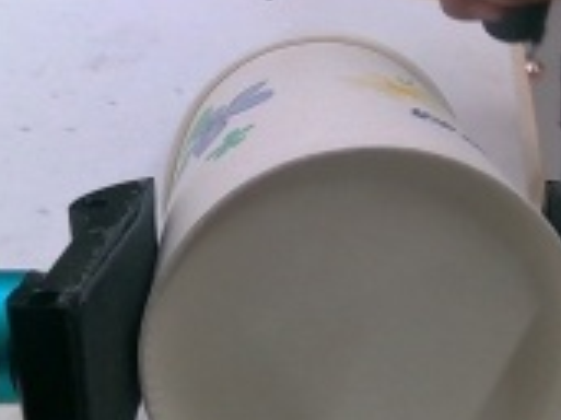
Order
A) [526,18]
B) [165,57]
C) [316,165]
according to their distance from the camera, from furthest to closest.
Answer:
[165,57] > [526,18] > [316,165]

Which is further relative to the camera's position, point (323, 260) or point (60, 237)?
point (60, 237)

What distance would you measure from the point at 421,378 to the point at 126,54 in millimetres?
315

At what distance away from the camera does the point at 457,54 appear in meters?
0.42

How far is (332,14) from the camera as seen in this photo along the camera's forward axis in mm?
439

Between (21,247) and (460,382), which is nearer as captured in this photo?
(460,382)

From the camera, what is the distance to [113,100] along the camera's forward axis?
13.29 inches

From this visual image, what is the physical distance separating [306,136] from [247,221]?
0.042ft

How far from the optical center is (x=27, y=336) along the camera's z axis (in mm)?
74

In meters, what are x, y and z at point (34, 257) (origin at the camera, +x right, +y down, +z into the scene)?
(-0.089, 0.017, 0.257)

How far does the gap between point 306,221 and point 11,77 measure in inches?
11.68

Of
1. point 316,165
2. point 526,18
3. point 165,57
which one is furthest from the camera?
point 165,57

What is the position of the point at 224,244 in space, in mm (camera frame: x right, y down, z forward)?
(-7, 4, 84)

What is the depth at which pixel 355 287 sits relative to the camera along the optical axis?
86mm

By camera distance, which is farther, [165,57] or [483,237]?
[165,57]

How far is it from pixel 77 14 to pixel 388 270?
1.162 ft

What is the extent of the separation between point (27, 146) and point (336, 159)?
252mm

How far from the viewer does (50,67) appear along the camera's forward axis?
35.2cm

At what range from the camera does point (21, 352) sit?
7.5cm

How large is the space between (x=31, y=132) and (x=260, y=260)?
0.831 feet

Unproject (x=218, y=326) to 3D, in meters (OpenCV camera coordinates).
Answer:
(-0.008, 0.014, 0.086)

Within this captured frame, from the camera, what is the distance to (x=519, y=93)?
0.39 meters

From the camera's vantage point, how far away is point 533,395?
89 mm
